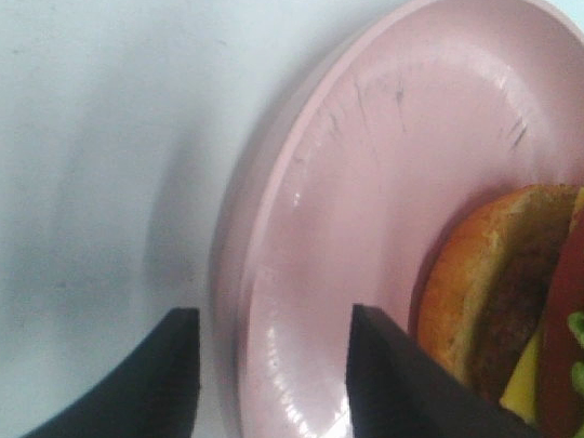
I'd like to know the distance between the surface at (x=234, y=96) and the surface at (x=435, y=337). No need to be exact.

roughly 0.10 meters

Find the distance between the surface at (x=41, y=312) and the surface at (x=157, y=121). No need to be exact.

It's about 0.05 meters.

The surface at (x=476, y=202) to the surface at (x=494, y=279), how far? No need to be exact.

Somewhere around 0.05 meters.

